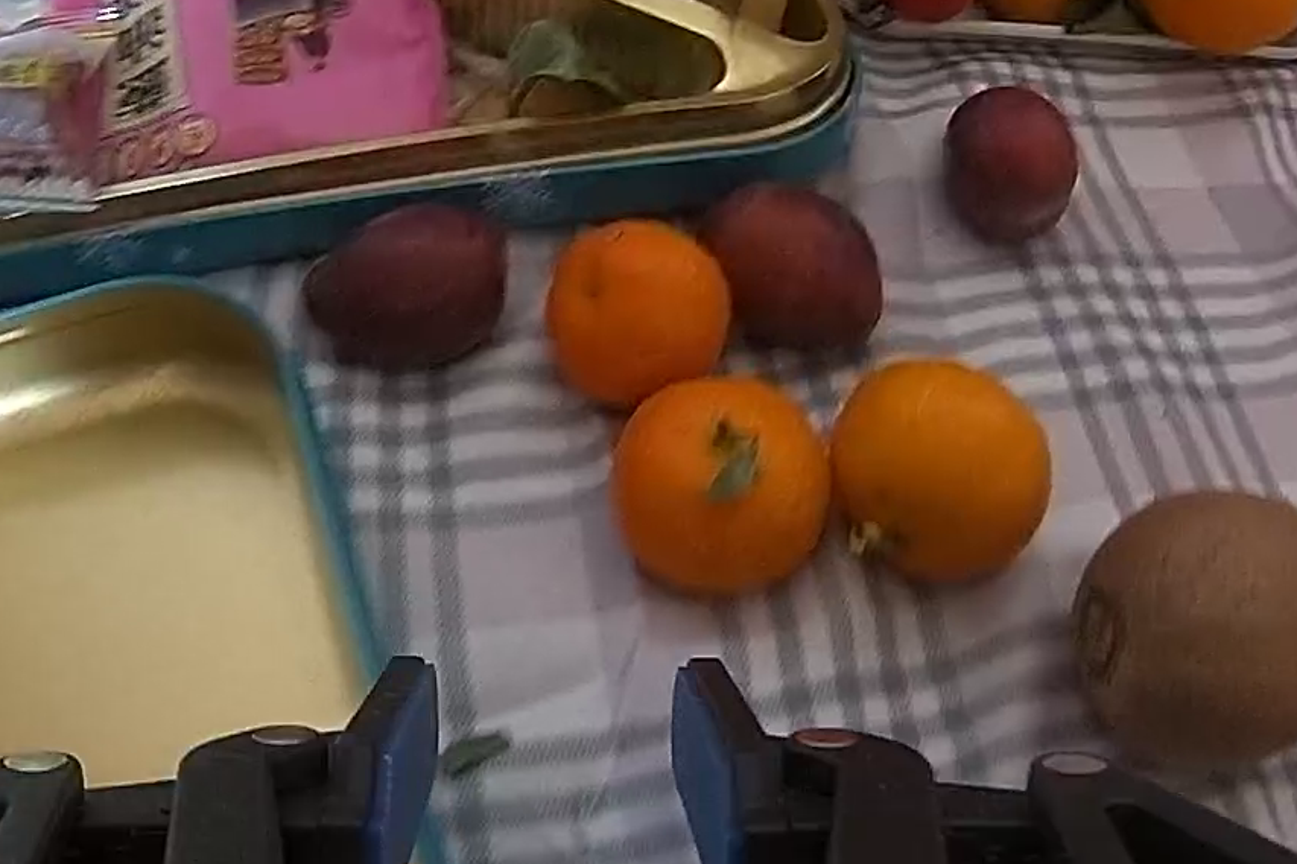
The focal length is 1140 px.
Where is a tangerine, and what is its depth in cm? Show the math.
Location: (715, 469)
Edge pixels: (612, 486), (829, 486)
Span in pixels = 829 - 612 = 217 px
Actual span ≈ 4.0 cm
Distance from the camera = focal length * actual span / span in pixels = 1140 * 4.0 / 217 = 21.0 cm
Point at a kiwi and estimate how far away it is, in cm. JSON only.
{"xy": [1214, 613], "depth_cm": 17.0}
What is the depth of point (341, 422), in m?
0.242
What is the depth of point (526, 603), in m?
0.218
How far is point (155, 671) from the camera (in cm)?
21.1
